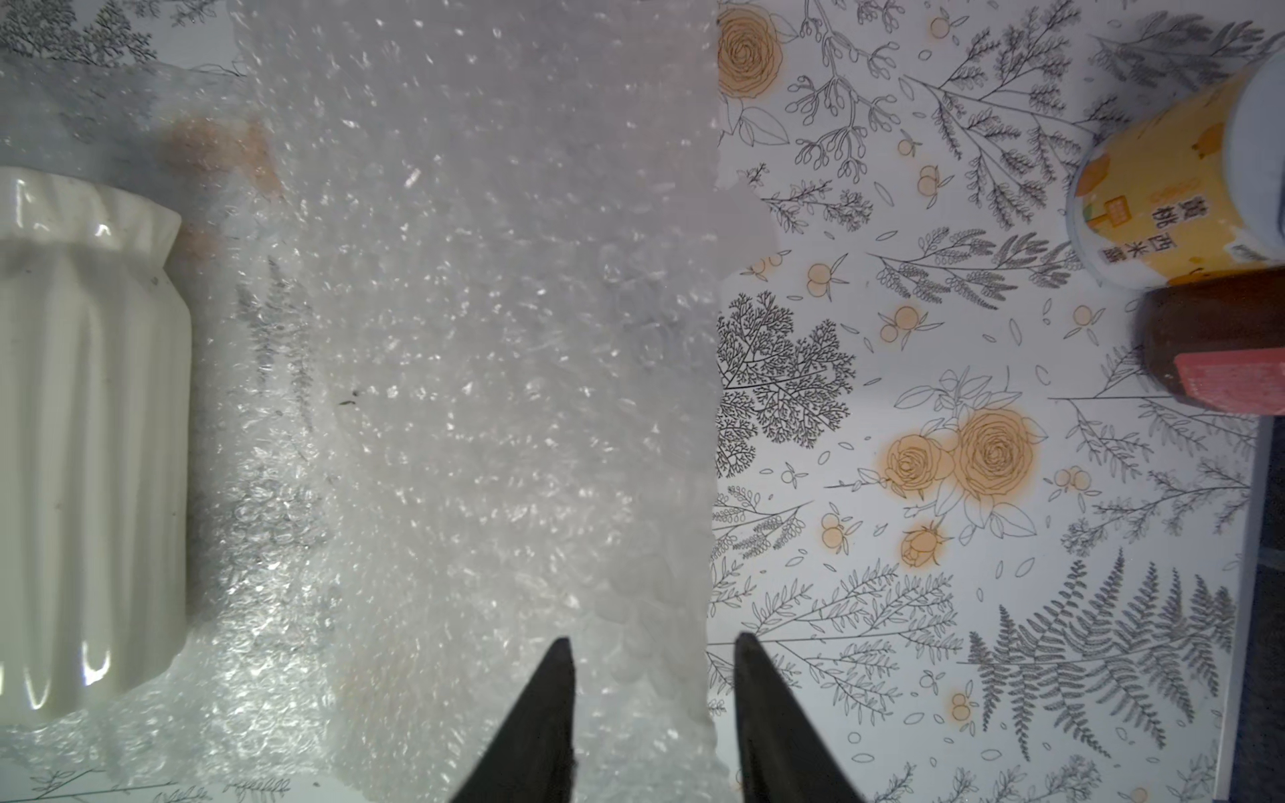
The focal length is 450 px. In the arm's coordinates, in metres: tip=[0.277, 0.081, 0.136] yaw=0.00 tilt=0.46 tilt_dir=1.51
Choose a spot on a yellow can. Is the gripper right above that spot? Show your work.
Yellow can: at (1175, 191)
Where the gripper would land: (642, 514)
Error right in the image ≈ 0.211 m
Error up in the image ≈ 0.132 m
Image right, in the arm's axes = (cos(yaw), sin(yaw)) = (cos(0.00), sin(0.00)) = (1.000, 0.000)
Image up, in the arm's axes = (-sin(yaw), cos(yaw)) = (0.000, 1.000)
Move = error right · image right + error up · image up = 0.211 · (1.000, 0.000) + 0.132 · (0.000, 1.000) = (0.211, 0.132) m
New position = tip + move = (0.277, 0.081) + (0.211, 0.132) = (0.488, 0.213) m
Distance to move = √(0.211² + 0.132²) = 0.249 m
Lined up (within 0.02 m)? 0.249 ≥ 0.02, so no
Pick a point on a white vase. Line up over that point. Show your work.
White vase: at (118, 310)
Where the gripper would land: (642, 514)
Error right in the image ≈ -0.234 m
Error up in the image ≈ 0.086 m
Image right, in the arm's axes = (cos(yaw), sin(yaw)) = (cos(0.00), sin(0.00)) = (1.000, 0.000)
Image up, in the arm's axes = (-sin(yaw), cos(yaw)) = (0.000, 1.000)
Move = error right · image right + error up · image up = -0.234 · (1.000, 0.000) + 0.086 · (0.000, 1.000) = (-0.234, 0.086) m
New position = tip + move = (0.277, 0.081) + (-0.234, 0.086) = (0.043, 0.167) m
Distance to move = √((-0.234)² + 0.086²) = 0.249 m
Lined up before the move (within 0.02 m)? 0.249 ≥ 0.02, so no
